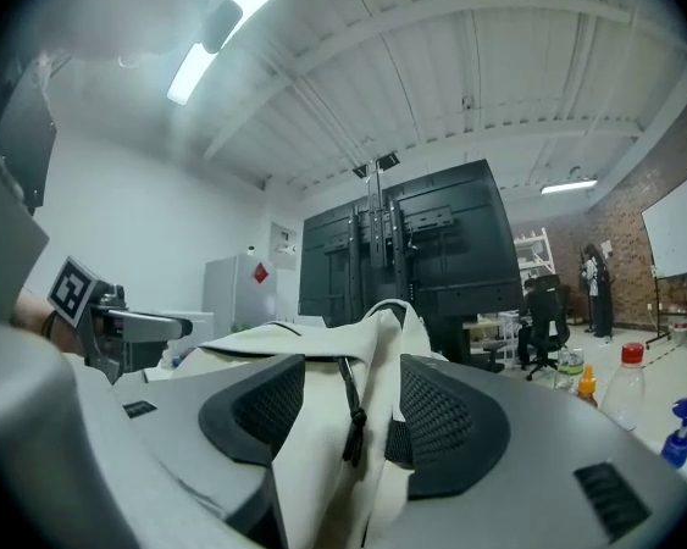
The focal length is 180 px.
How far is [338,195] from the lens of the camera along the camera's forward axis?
3.091 meters

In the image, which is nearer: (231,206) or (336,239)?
(336,239)

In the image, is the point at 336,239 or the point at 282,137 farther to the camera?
the point at 282,137

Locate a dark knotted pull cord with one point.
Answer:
(358,422)

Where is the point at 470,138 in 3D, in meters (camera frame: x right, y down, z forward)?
(1.527, -1.640, 1.611)

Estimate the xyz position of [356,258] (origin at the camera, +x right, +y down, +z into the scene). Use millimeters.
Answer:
(61, -75, 838)

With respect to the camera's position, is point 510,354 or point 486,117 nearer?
point 486,117

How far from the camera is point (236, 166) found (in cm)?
210.3

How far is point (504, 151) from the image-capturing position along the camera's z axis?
1.761 meters

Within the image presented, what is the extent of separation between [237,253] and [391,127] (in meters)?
2.343

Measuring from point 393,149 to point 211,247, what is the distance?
8.244 ft

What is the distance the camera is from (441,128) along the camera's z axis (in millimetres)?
1628

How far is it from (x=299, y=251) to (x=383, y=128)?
2020 mm

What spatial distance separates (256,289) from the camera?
166.4 cm

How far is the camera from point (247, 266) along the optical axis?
1.582 metres

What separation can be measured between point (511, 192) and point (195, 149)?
5.140 metres

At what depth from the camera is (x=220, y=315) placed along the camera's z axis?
150.7 cm

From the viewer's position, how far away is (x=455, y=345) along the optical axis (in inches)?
49.06
